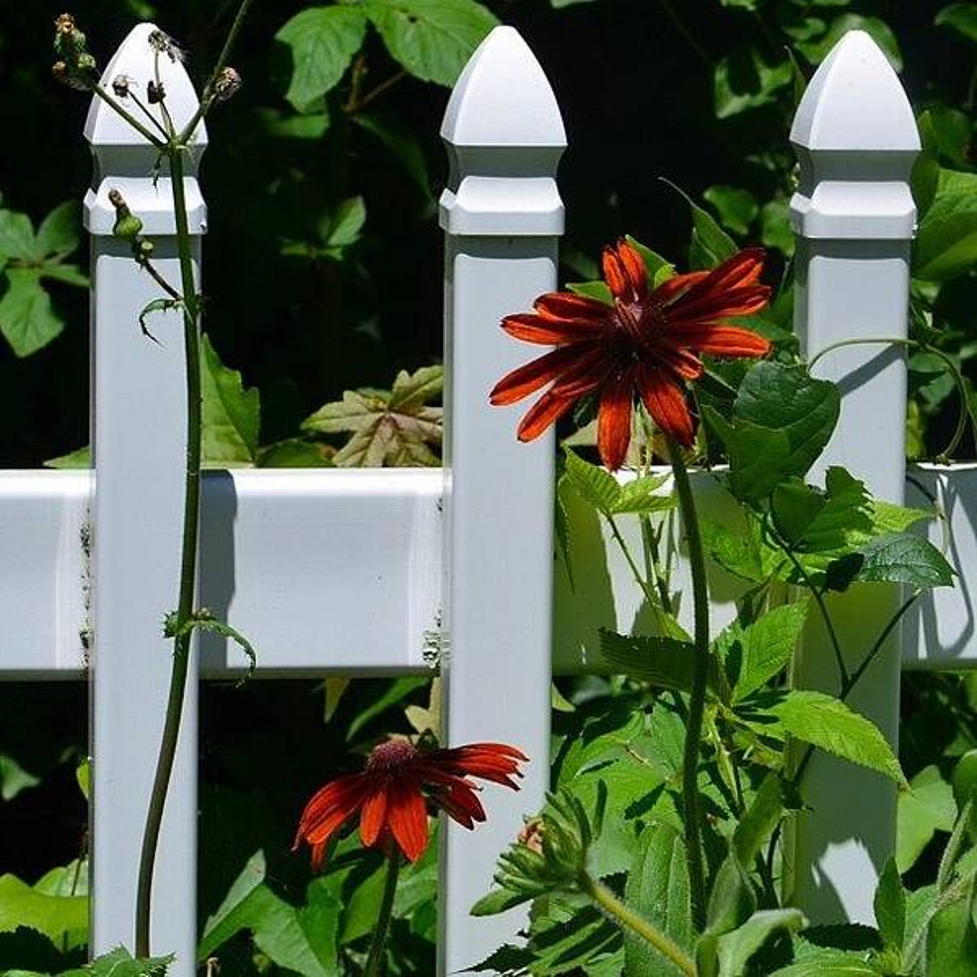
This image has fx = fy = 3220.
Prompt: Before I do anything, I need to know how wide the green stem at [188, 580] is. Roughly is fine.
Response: 4 mm

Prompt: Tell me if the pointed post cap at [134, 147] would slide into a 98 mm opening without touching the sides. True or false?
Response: true

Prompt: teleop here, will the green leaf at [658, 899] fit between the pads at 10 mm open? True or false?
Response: false

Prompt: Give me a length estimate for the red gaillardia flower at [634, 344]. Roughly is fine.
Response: 92 mm

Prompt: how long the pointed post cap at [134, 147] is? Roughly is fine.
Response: 74 mm

